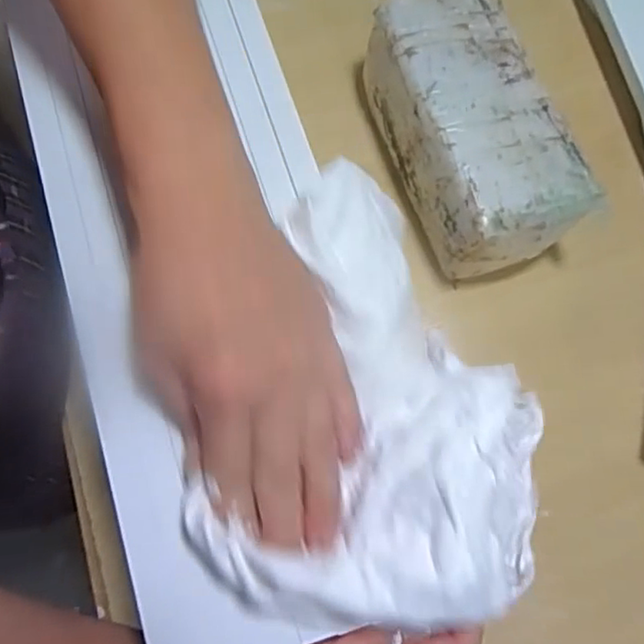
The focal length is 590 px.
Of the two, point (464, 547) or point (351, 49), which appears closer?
point (464, 547)

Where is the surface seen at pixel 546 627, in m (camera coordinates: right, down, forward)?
(0.157, 0.213, 0.439)

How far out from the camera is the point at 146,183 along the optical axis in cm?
22.9

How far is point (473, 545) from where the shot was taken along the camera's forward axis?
0.765ft

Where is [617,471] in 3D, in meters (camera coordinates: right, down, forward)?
(0.217, 0.109, 0.455)

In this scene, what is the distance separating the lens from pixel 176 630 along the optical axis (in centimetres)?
26.1

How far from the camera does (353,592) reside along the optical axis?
231 millimetres

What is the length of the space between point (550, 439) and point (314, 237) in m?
0.272

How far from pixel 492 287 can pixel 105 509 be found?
35.0 centimetres

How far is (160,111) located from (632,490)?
1.393ft

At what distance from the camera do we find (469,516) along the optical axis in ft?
0.775

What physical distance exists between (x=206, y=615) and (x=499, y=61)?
0.407 m

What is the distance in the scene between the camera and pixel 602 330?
48.2 cm

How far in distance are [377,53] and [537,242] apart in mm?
197

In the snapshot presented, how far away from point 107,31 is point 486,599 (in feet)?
0.888

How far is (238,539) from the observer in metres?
0.238

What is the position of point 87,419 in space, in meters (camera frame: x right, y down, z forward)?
(-0.184, 0.075, 0.464)

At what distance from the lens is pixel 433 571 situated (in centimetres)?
23.0

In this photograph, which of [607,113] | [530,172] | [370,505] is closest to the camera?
[370,505]

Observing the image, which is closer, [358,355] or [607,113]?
[358,355]

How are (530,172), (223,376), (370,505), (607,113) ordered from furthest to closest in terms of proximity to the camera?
(607,113), (530,172), (370,505), (223,376)

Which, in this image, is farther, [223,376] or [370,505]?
[370,505]

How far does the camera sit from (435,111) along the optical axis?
419 mm
